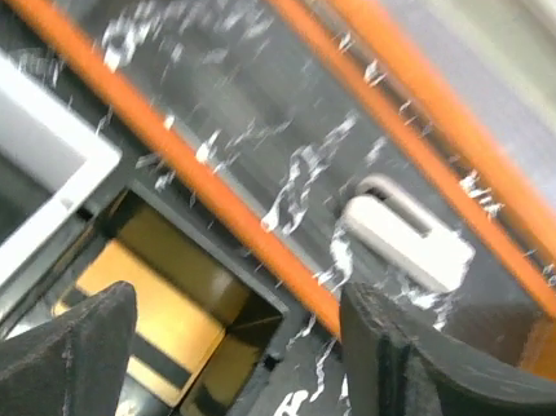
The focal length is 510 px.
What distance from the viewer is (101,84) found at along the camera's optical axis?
0.312 m

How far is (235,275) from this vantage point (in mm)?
255

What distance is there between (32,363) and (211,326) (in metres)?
0.231

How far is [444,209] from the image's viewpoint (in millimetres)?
433

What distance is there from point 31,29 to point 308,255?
0.775 feet

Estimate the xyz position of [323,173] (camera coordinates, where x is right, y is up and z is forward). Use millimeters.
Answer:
(35, 26, 398)

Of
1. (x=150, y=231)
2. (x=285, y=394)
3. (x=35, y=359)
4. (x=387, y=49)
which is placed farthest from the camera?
(x=285, y=394)

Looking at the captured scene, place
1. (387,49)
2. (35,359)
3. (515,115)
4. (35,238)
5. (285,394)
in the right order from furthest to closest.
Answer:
(285,394) > (515,115) > (387,49) > (35,238) > (35,359)

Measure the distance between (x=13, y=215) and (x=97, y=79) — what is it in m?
0.096

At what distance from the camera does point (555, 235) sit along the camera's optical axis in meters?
0.262

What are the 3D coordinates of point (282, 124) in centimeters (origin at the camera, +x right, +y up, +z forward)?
(0.3, 6.3, 39.4)

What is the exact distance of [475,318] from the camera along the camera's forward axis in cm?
42.2

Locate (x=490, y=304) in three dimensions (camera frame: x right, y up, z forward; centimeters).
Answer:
(18.1, -8.2, 43.4)

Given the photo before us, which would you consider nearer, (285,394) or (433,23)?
(433,23)

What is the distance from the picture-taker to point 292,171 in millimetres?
385

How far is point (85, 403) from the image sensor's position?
102 mm

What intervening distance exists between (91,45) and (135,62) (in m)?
0.030

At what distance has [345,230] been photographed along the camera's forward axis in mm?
391

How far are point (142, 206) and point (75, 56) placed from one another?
121 millimetres

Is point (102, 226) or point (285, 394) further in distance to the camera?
point (285, 394)

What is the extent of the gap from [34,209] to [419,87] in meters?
0.218

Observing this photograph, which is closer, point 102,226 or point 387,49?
point 387,49

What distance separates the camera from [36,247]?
211 mm
